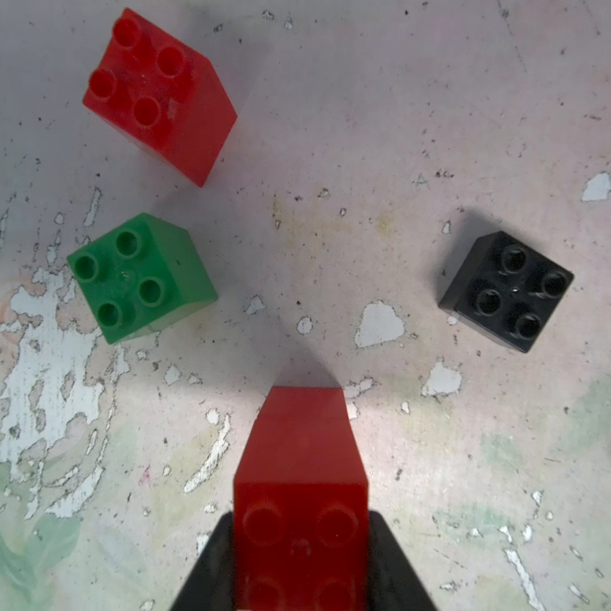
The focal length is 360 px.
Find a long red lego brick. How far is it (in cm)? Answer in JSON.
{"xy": [298, 459], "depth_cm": 9.4}
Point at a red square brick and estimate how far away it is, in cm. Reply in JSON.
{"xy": [156, 92], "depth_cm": 11.4}
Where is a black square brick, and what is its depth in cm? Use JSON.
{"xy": [508, 290], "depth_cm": 12.9}
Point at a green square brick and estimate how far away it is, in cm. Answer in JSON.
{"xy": [138, 275], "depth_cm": 11.8}
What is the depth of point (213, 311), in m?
0.156
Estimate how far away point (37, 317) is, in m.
0.163
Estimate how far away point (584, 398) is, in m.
0.149
